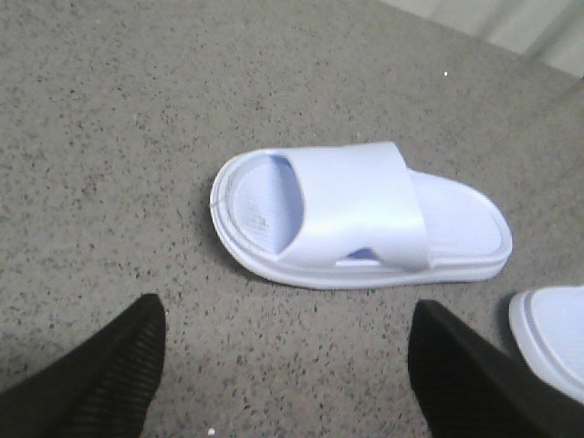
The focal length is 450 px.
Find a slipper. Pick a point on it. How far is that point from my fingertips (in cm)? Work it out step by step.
Where the fingertips would meet: pixel (291, 328), depth ≈ 11.6 cm
Slipper: pixel (319, 218), depth ≈ 26.0 cm
Ahead = object depth - fingertip depth = 26.0 - 11.6 = 14.4 cm
Right of the fingertips ≈ 1.6 cm
Down from the fingertips ≈ -2.3 cm
Straight-line distance = √(ahead² + right² + down²) = √(14.4² + 1.6² + (-2.3)²) = 14.7 cm
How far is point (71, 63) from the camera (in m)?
0.31
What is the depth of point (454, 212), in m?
0.35
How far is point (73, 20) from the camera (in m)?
0.33
